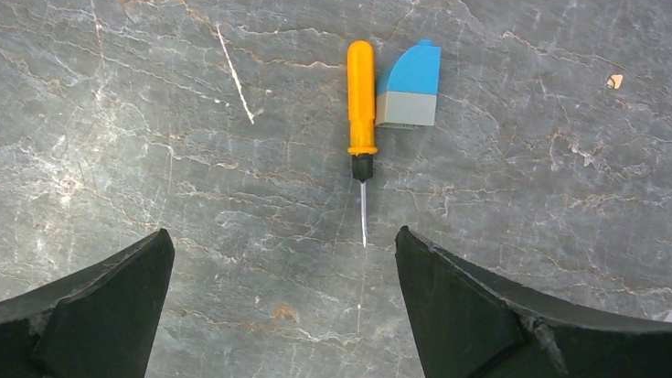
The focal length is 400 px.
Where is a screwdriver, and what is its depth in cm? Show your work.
Location: (362, 149)
Opposite edges: (361, 40), (364, 245)
Span in pixels = √((364 − 361)² + (245 − 40)²) = 205 px
Real span ≈ 13.8 cm
Depth = focal length × real span / span in pixels = 400 × 13.8 / 205 = 26.9 cm
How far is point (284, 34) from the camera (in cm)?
26.3
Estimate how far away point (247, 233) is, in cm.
27.4
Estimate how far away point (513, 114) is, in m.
0.279
